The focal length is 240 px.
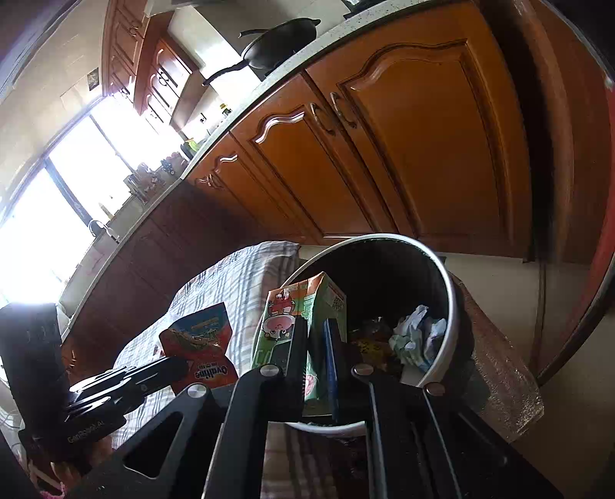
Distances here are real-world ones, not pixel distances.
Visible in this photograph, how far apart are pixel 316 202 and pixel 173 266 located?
1.188m

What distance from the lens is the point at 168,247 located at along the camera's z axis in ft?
4.728

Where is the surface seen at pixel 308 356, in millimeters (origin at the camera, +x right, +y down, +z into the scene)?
(-2, 46, 111)

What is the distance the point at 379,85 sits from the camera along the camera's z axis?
0.399 m

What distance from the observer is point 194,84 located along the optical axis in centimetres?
108.0

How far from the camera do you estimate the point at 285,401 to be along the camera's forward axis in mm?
69

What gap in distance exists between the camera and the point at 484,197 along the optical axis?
0.467 m

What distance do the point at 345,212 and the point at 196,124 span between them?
1.849 m

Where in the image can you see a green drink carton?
[300,315]

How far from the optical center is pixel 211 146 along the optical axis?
93.8 centimetres

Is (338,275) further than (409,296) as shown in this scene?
Yes

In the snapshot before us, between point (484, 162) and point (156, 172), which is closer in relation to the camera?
point (484, 162)

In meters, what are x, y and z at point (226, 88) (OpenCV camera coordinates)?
(-0.452, -0.927, 0.938)

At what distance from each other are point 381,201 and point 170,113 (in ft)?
5.670

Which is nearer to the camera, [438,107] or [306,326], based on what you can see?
[306,326]

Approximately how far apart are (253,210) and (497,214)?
3.638ft

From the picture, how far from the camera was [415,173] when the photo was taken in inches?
21.64

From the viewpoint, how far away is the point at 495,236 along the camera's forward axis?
1.724ft
